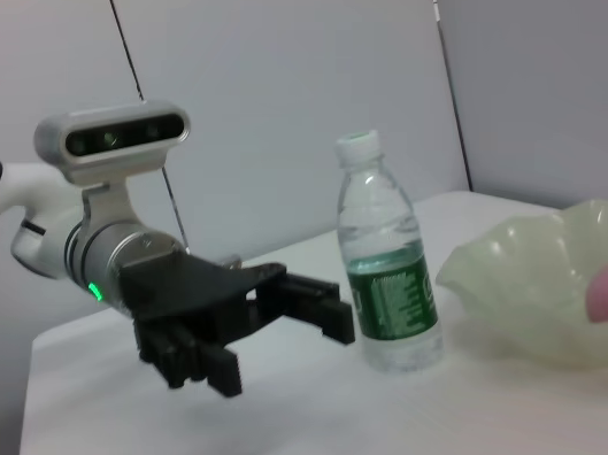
<question>Would the bottle at <379, 236> overhang the gripper less than the white cap at <359, 148> does? Return JSON.</question>
<answer>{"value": "no"}</answer>
<question>Does the white cap at <359, 148> need a bigger clear spot on the shelf than the bottle at <379, 236> before the robot sets it down? Return JSON.</question>
<answer>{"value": "no"}</answer>
